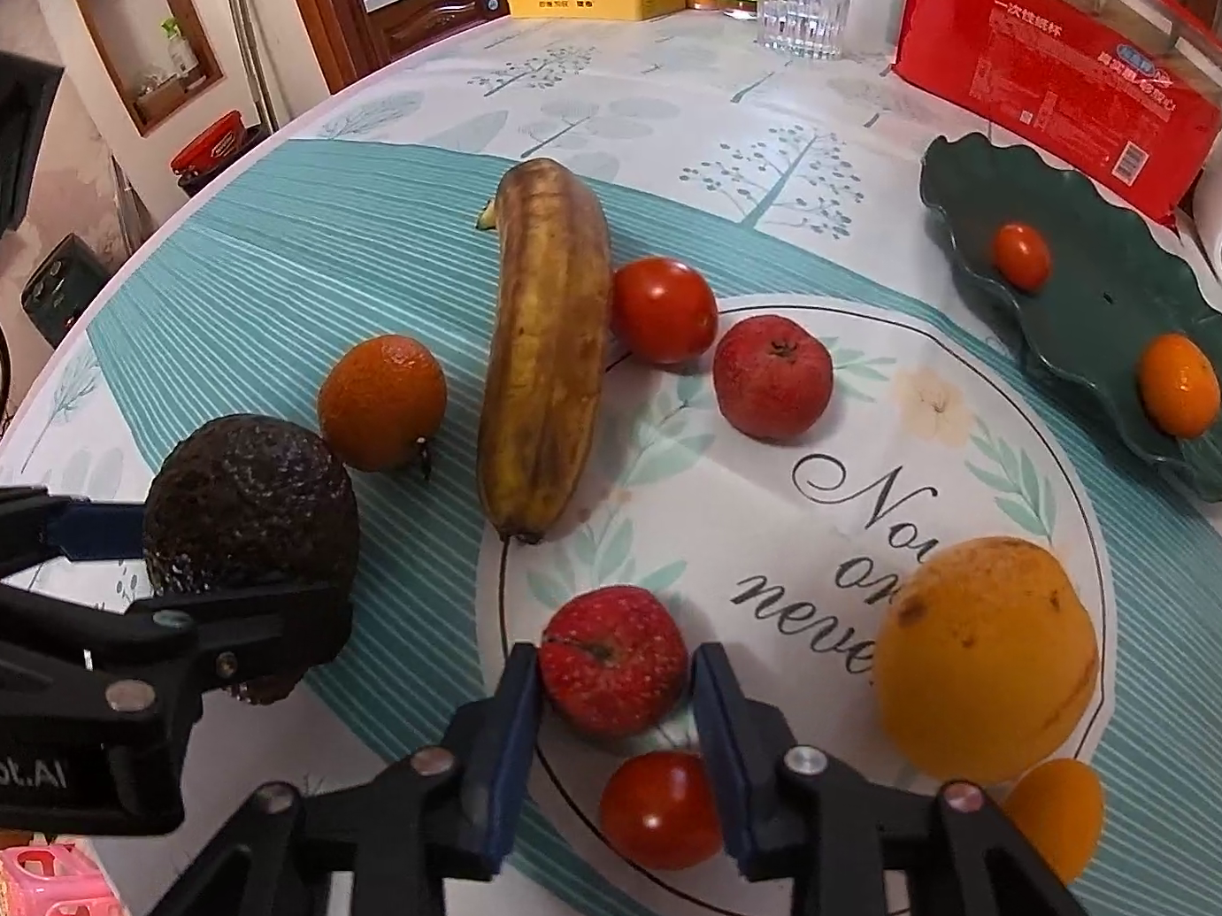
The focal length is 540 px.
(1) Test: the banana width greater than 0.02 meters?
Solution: yes
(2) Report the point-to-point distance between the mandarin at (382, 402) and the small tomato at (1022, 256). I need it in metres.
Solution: 0.247 meters
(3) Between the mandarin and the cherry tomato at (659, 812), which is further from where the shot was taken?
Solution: the mandarin
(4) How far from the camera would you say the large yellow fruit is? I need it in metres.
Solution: 0.079 meters
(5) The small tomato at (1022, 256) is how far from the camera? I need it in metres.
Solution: 0.159 meters
